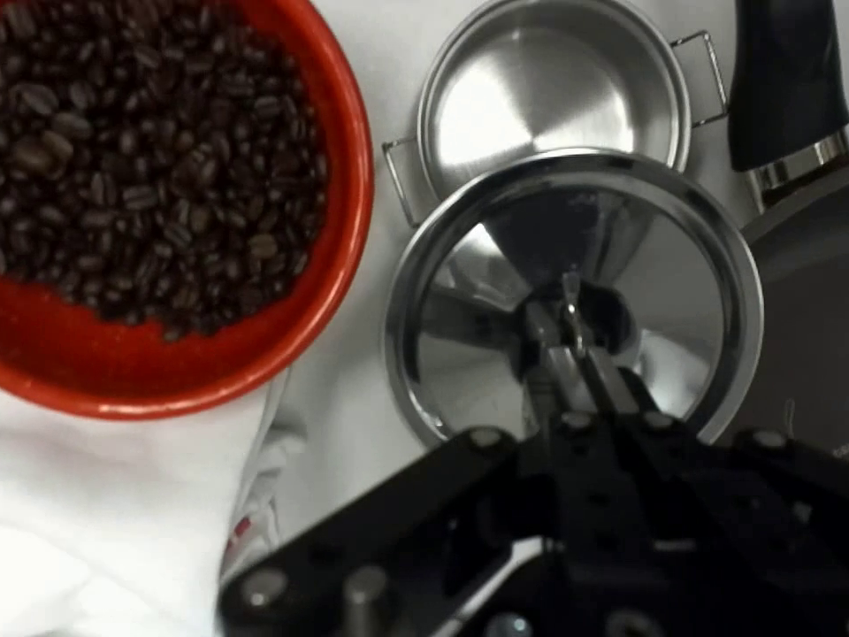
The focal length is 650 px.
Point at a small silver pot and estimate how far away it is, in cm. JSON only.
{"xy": [539, 88], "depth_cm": 26.0}
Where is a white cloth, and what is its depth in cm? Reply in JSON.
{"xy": [65, 513], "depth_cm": 23.2}
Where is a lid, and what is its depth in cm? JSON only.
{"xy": [676, 256], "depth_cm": 18.1}
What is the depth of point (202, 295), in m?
0.249
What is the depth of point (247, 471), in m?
0.229
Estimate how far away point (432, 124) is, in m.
0.246
